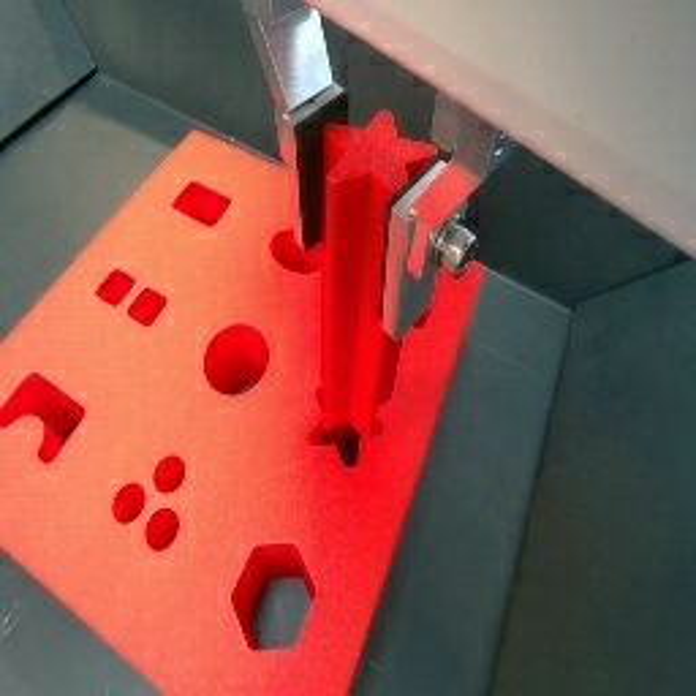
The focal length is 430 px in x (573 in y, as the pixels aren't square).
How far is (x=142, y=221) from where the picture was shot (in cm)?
27.9

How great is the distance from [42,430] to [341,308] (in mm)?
172

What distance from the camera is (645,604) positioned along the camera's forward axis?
18.4cm

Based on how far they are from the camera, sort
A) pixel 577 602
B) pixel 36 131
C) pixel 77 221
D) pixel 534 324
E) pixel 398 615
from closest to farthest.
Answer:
pixel 577 602 → pixel 398 615 → pixel 534 324 → pixel 77 221 → pixel 36 131

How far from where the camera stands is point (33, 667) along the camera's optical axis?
0.214 m

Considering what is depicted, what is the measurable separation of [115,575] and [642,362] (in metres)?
0.293

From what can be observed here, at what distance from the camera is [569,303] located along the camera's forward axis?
1.037 feet

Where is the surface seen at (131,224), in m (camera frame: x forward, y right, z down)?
(0.278, -0.137, -0.061)

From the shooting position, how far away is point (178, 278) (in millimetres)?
259

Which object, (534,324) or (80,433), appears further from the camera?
(534,324)

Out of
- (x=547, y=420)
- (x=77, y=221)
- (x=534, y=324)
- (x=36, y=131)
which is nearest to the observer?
(x=547, y=420)

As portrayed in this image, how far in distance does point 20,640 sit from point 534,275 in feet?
1.191

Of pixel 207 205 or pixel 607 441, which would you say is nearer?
pixel 607 441

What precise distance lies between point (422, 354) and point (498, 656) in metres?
0.125

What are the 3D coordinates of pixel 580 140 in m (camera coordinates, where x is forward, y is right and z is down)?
(0.065, 0.037, -0.024)

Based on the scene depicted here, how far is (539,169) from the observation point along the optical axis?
283 millimetres

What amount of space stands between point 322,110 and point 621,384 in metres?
0.223

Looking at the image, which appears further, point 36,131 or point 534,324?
point 36,131

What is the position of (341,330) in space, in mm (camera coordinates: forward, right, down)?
(155, 0, -5)

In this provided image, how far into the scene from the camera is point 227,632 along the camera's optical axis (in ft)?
0.581

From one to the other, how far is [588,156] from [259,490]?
0.175 metres

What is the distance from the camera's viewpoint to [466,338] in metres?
0.306

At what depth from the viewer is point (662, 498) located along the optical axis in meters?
0.202
